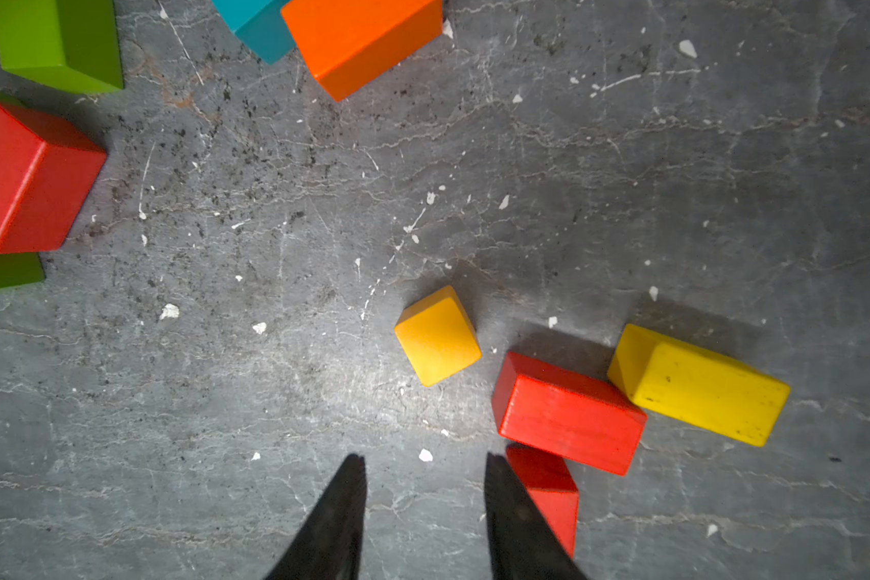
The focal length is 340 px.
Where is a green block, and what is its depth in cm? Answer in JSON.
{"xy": [53, 10], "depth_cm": 14.1}
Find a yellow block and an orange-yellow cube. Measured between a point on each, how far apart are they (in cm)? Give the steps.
Yellow block: at (687, 383), depth ≈ 14.7 cm
Orange-yellow cube: at (435, 331), depth ≈ 15.0 cm
Difference across the image ≈ 11.0 cm
Depth difference = 15.0 - 14.7 = 0.3 cm
Distance = √(difference across the image² + depth difference²) = √(11.0² + 0.3²) = 11.0 cm
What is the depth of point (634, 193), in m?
0.165
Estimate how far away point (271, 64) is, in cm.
16.8
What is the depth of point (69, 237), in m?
0.188
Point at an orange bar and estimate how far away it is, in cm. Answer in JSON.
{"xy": [367, 16], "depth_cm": 13.4}
